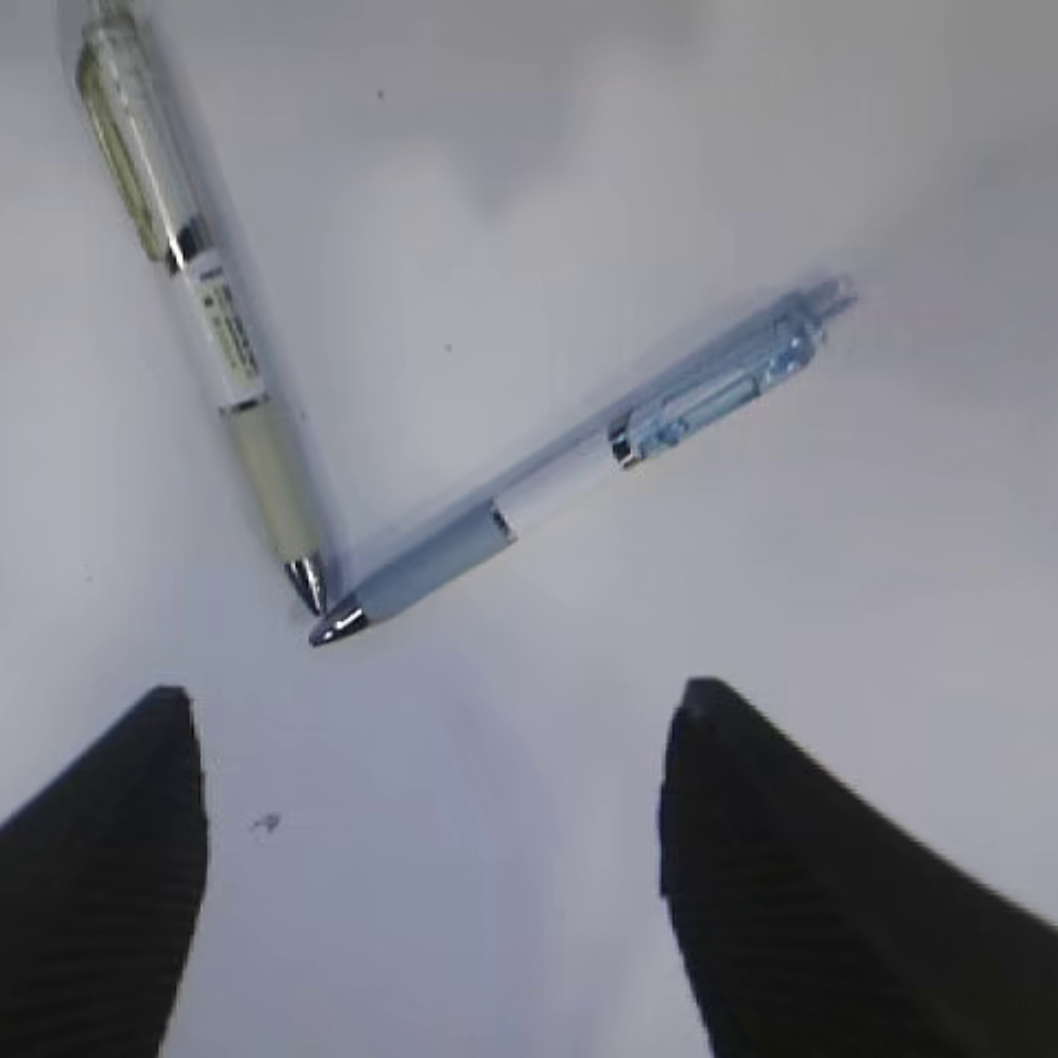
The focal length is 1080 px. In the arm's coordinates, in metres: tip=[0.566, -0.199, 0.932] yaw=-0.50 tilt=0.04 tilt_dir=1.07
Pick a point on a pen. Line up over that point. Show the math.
Pen: at (770, 347)
Where the gripper would land: (417, 374)
Gap right in the picture: about 0.078 m
Gap up in the picture: about 0.009 m
Picture right, in the arm's axes = (cos(yaw), sin(yaw)) = (cos(-0.50), sin(-0.50)) = (0.878, -0.479)
Picture up, in the arm's axes = (-sin(yaw), cos(yaw)) = (0.479, 0.878)
Move = gap right * picture right + gap up * picture up = 0.078 * (0.878, -0.479) + 0.009 * (0.479, 0.878) = (0.073, -0.029) m
Target = tip + move = (0.566, -0.199) + (0.073, -0.029) = (0.639, -0.228) m
Length of the move = sqrt(0.073^2 + (-0.029)^2) = 0.079 m
Lined up to begin with (within 0.02 m)? 0.079 >= 0.02, so no
